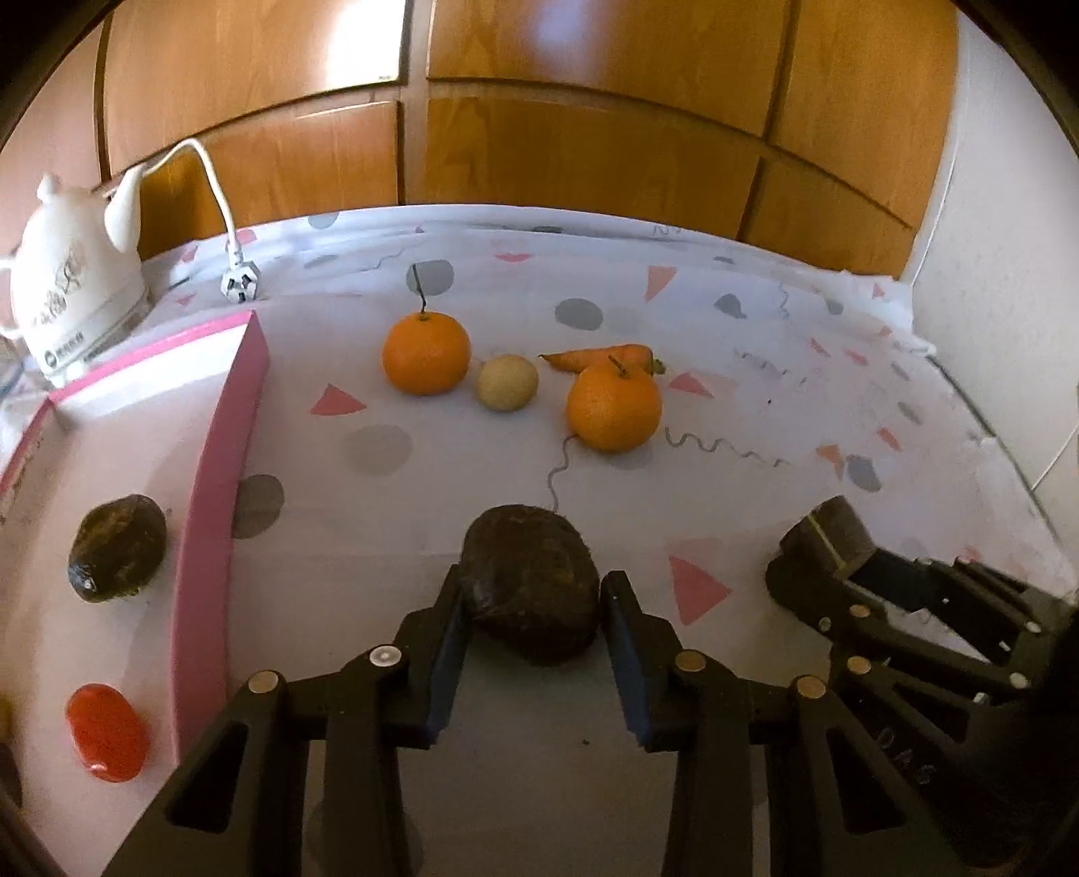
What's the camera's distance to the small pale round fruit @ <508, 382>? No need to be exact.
Approximately 17cm.

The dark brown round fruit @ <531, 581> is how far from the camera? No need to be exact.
Roughly 9cm from the viewpoint.

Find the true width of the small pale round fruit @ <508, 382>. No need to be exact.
The small pale round fruit @ <508, 382>: about 3cm.

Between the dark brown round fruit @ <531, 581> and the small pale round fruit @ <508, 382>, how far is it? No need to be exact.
About 10cm apart.

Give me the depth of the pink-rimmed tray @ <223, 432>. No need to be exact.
Close to 12cm.

